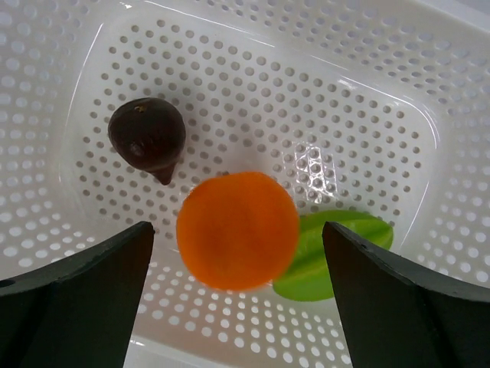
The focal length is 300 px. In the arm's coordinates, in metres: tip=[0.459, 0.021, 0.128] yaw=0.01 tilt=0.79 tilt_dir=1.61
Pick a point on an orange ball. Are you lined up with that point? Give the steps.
Orange ball: pixel (239, 218)
Spot straight below the gripper: (239, 215)
Gap right in the image ≈ -0.001 m
Gap up in the image ≈ -0.002 m
Image right, in the arm's axes = (cos(yaw), sin(yaw)) = (cos(0.01), sin(0.01)) = (1.000, 0.010)
Image up, in the arm's axes = (-sin(yaw), cos(yaw)) = (-0.010, 1.000)
Move = gap right × image right + gap up × image up = -0.001 × (1.000, 0.010) + (-0.002) × (-0.010, 1.000) = (-0.001, -0.002) m
Target = tip + move = (0.459, 0.021) + (-0.001, -0.002) = (0.458, 0.019) m
Length of the move = √((-0.001)² + (-0.002)²) = 0.002 m
Lined up (within 0.02 m)? 0.002 < 0.02, so yes
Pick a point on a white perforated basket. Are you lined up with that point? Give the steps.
White perforated basket: pixel (354, 100)
Spot straight below the gripper: (239, 215)
Gap right in the image ≈ 0.089 m
Gap up in the image ≈ 0.082 m
Image right, in the arm's axes = (cos(yaw), sin(yaw)) = (cos(0.01), sin(0.01)) = (1.000, 0.010)
Image up, in the arm's axes = (-sin(yaw), cos(yaw)) = (-0.010, 1.000)
Move = gap right × image right + gap up × image up = 0.089 × (1.000, 0.010) + 0.082 × (-0.010, 1.000) = (0.088, 0.083) m
Target = tip + move = (0.459, 0.021) + (0.088, 0.083) = (0.547, 0.104) m
Length of the move = √(0.088² + 0.083²) = 0.121 m
Lined up (within 0.02 m)? 0.121 ≥ 0.02, so no
